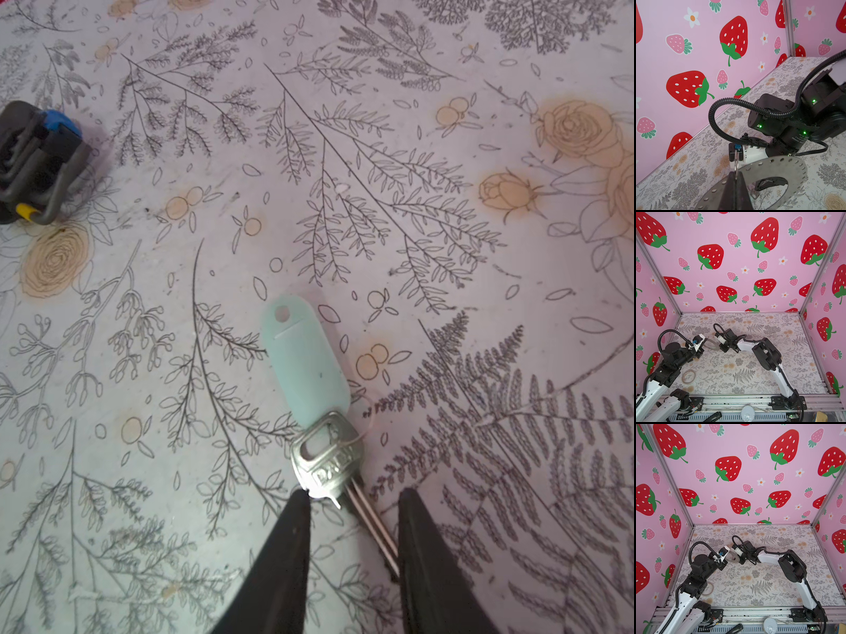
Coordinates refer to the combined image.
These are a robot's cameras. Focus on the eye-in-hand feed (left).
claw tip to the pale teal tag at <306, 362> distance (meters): 0.045
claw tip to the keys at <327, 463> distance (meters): 0.019
